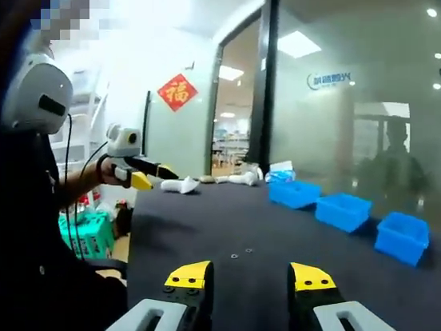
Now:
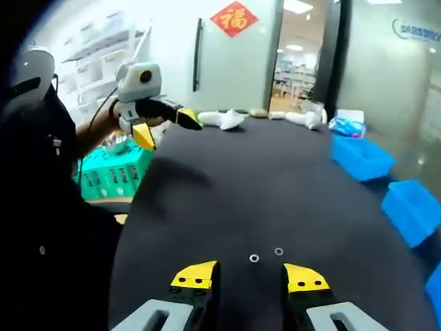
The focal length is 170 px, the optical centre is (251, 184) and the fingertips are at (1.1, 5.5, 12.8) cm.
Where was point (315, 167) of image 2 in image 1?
[262, 208]
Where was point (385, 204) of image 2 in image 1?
[318, 214]
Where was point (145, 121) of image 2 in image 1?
[138, 170]
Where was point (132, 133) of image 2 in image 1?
[129, 180]
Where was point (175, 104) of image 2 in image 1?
[153, 162]
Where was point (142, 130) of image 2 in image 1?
[141, 175]
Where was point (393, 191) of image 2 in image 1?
[322, 203]
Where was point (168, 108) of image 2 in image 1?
[149, 164]
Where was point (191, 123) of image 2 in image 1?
[171, 175]
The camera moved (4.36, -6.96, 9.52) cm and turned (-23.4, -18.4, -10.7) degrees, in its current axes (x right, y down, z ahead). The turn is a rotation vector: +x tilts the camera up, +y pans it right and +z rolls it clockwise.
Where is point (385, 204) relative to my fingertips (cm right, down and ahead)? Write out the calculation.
Match in image 1: (318, 214)
Lens distortion: significant, but it mostly cancels in the depth
With the camera's turn undone = (318, 214) rotated by (23.4, 18.4, 10.7) degrees = (391, 163)
Disparity in y = 163 - 204 = -41 px
Pixels from centre = 163 - 184 = -21 px
Depth = (focal length · move down - pixels from centre · move ahead) / disparity = (170 · (-6.96) - (-21) · 9.52) / (-41) = (-1183.2 - (-199.92)) / (-41) = -983.28 / (-41) = 24.0 cm
Right of the camera ≈ 24.7 cm
Down from the camera ≈ 3.6 cm
From the fingertips = (right, down, depth) - fingertips = (24.7, 3.6, 24.0) - (1.1, 5.5, 12.8) = (23.6, -1.9, 11.2) cm
If I closed now, would that point be between the fingertips? no
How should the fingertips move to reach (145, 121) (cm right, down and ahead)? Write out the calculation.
Match in image 1: (138, 170)
Lens distortion: significant, but it mostly cancels in the depth
With the camera's turn undone = (138, 170) rotated by (23.4, 18.4, 10.7) degrees = (206, 84)
Disparity in x = 206 - 145 = 61 px
Pixels from centre = 206 - 251 = -45 px
Depth = (focal length · move right - pixels from centre · move ahead) / disparity = (170 · 4.36 - (-45) · 9.52) / 61 = (741.2 - (-428.4)) / 61 = 1169.6 / 61 = 19.2 cm
Right of the camera ≈ -15.0 cm
Down from the camera ≈ -8.9 cm
From the fingertips = (right, down, depth) - fingertips = (-15.0, -8.9, 19.2) - (1.1, 5.5, 12.8) = (-16.1, -14.4, 6.4) cm
If I closed now, would that point be between the fingertips? no
